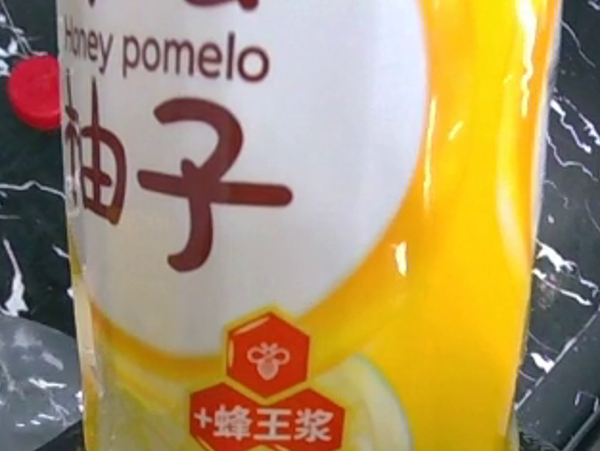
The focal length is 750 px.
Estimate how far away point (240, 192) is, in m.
0.068
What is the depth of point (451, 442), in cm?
8.3
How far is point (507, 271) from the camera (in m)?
0.078
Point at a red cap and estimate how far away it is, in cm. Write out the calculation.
Position in the image: (33, 85)
Edge pixels: (34, 56), (34, 127)
Span in the image = 127 - 56 = 71 px
Real span ~ 3.3 cm
Distance = focal length * real span / span in the image = 750 * 3.3 / 71 = 34.9 cm
